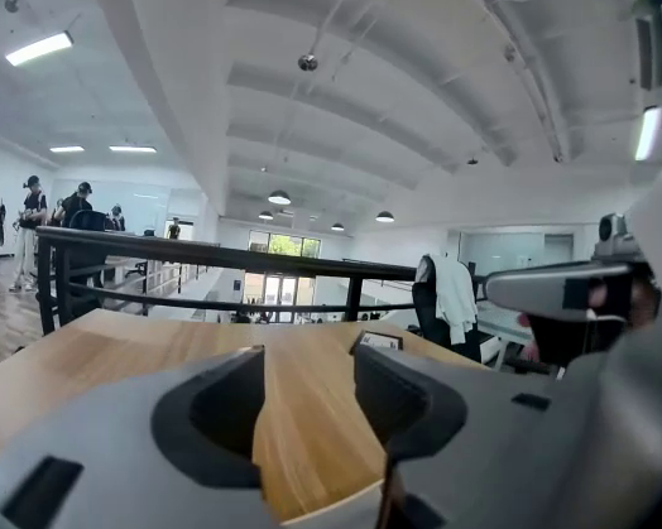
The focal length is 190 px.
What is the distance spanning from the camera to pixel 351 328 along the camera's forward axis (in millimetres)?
758

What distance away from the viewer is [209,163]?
2.850 metres

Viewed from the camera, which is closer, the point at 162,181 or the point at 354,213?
the point at 162,181

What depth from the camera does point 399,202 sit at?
18.707 feet

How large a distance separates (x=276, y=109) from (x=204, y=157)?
5.375ft

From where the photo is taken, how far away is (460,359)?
54.5cm

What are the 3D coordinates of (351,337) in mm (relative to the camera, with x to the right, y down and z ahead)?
(77, 263, 668)

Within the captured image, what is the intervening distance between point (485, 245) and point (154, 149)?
8.855 metres

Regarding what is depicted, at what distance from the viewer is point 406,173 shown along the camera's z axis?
5009 millimetres

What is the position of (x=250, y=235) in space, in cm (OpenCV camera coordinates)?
(-253.9, -91.5, 566.9)

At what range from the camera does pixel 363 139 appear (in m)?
3.716

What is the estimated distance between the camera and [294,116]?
10.151ft

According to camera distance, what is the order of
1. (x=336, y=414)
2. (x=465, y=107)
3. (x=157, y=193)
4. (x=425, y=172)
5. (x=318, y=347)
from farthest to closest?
(x=425, y=172)
(x=157, y=193)
(x=465, y=107)
(x=318, y=347)
(x=336, y=414)

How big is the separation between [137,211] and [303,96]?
14.851ft

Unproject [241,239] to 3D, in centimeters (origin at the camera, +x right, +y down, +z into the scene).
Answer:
(-277.4, -77.7, 552.1)

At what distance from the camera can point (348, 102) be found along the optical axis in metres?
2.734

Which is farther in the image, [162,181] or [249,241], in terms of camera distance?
[249,241]

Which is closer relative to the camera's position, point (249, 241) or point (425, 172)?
point (425, 172)

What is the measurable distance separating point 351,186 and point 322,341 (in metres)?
5.691

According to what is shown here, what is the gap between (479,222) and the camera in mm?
4176

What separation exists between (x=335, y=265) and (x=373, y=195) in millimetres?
5649

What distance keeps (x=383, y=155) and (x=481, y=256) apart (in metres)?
4.043

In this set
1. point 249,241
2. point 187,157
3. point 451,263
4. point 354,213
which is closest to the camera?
point 451,263
